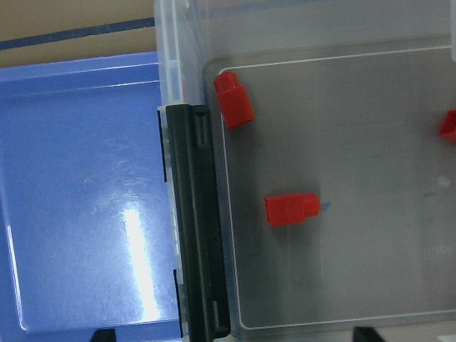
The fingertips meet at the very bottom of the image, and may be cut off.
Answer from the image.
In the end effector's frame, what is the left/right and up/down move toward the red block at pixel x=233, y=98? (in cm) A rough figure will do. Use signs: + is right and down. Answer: 2, -13
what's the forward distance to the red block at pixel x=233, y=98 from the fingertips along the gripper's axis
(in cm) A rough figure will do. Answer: 26
